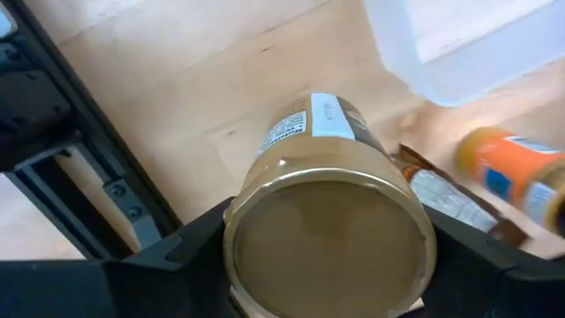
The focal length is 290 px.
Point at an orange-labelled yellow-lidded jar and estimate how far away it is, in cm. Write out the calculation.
Position in the image: (516, 173)
Endpoints: (505, 201), (541, 145)
Span in pixels = √((541 − 505)² + (201 − 145)²) = 67 px
Real span ≈ 4.5 cm
Distance = focal length × real span / span in pixels = 290 × 4.5 / 67 = 19.5 cm
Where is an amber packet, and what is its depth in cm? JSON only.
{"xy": [446, 196], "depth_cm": 17.1}
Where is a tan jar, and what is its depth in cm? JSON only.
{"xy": [328, 231], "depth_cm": 7.5}
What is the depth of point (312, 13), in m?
0.19
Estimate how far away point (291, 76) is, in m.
0.21
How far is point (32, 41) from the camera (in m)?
0.17
